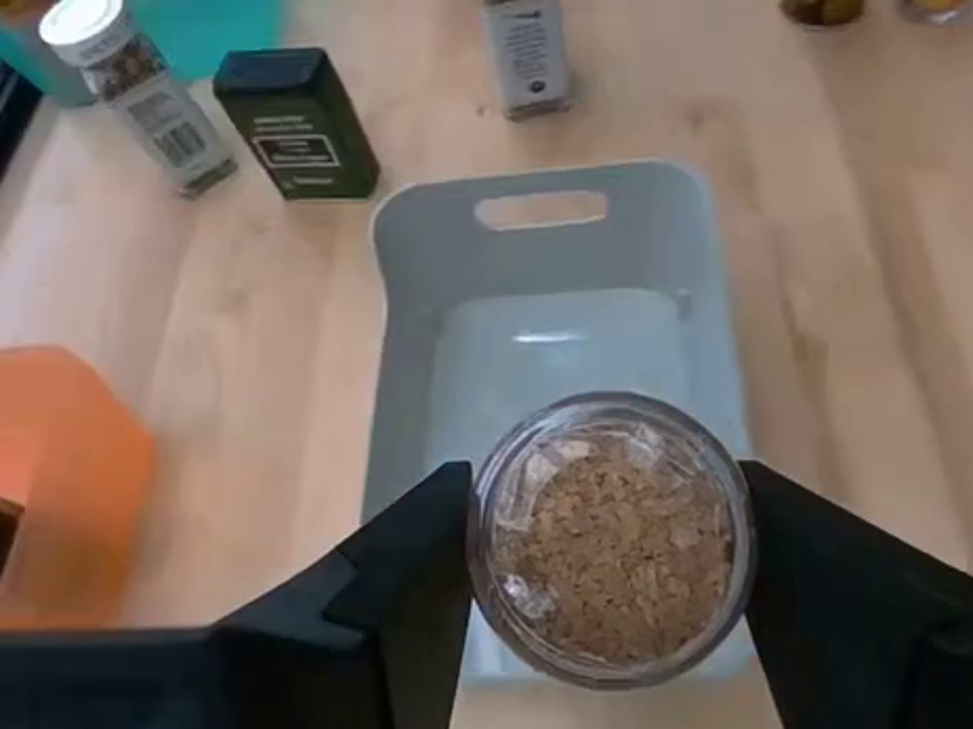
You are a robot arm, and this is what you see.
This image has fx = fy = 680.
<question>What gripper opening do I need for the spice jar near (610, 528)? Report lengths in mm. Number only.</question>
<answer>35</answer>
